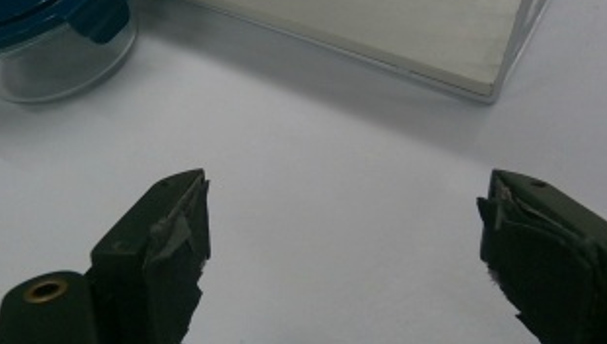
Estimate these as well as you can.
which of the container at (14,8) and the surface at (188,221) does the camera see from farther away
The container at (14,8).

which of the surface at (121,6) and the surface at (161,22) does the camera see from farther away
The surface at (161,22).

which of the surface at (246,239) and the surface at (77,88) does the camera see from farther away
The surface at (77,88).

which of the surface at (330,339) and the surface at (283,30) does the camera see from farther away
The surface at (283,30).

